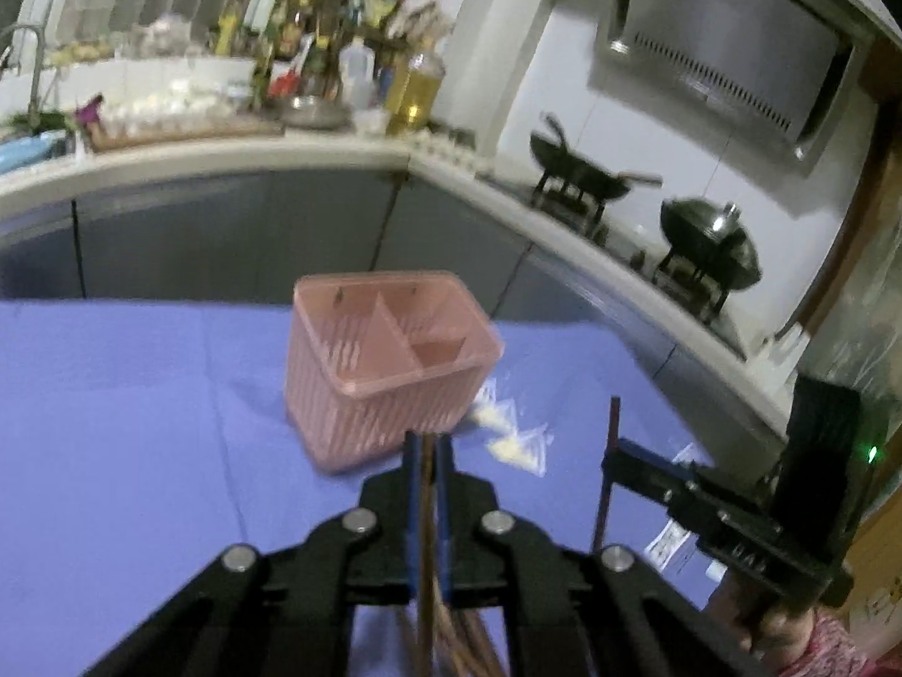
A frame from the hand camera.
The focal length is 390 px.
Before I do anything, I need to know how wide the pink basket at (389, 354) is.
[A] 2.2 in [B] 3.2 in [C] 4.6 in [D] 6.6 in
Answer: D
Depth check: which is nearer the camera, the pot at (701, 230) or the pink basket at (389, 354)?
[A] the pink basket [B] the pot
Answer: A
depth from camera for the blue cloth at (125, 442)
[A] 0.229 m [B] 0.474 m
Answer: A
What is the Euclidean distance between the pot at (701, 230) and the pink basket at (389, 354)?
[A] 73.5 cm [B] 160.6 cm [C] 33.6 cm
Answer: A
